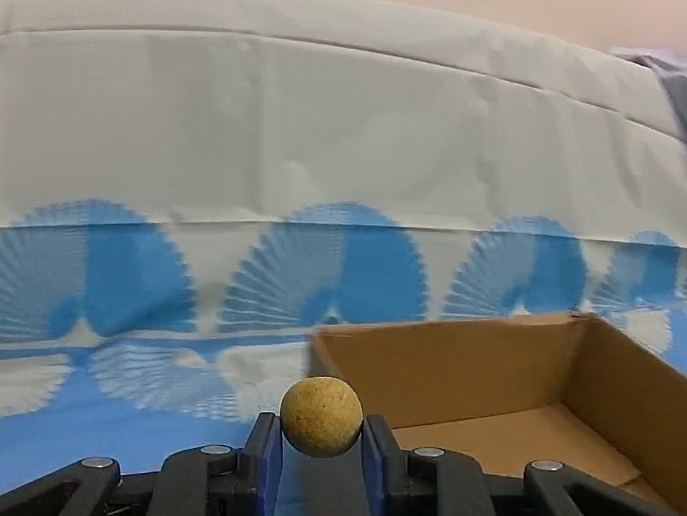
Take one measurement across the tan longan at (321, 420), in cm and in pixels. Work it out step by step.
True span ≈ 2.3 cm
Endpoints: (319, 377), (323, 457)
Apparent span = √((323 − 319)² + (457 − 377)²) = 80 px
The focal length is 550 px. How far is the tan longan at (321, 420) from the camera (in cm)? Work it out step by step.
Distance from the camera = focal length × true span ÷ apparent span = 550 × 2.3 ÷ 80 = 15.8 cm
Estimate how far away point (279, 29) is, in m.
0.592
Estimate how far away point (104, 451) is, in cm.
44.6
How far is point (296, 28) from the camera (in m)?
0.599
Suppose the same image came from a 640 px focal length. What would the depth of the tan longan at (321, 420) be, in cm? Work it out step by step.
Distance from the camera = focal length × true span ÷ apparent span = 640 × 2.3 ÷ 80 = 18.4 cm
